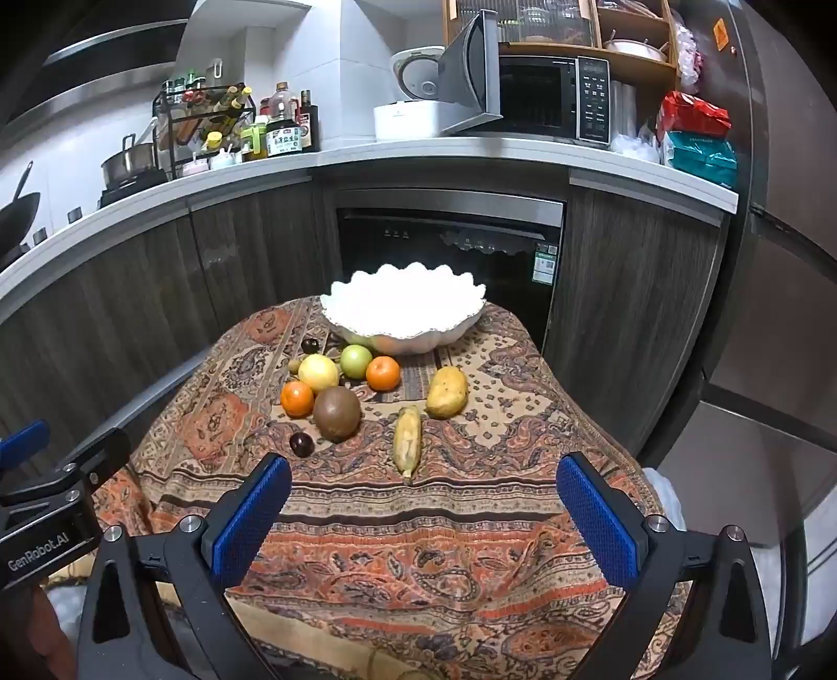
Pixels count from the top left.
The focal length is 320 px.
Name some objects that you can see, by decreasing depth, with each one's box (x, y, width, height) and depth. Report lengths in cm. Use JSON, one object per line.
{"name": "white scalloped bowl", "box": [321, 263, 164, 92], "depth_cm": 62.0}
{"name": "green apple", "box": [340, 345, 33, 34], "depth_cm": 44.7}
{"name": "orange tangerine", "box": [366, 356, 34, 35], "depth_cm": 42.8}
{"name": "yellow round fruit", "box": [297, 354, 42, 39], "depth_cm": 41.4}
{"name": "yellow mango", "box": [426, 366, 42, 52], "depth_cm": 38.6}
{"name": "orange tangerine", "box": [280, 381, 34, 37], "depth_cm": 38.5}
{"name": "brown round fruit", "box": [313, 386, 48, 55], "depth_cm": 35.4}
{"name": "yellow banana", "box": [392, 405, 30, 78], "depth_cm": 32.7}

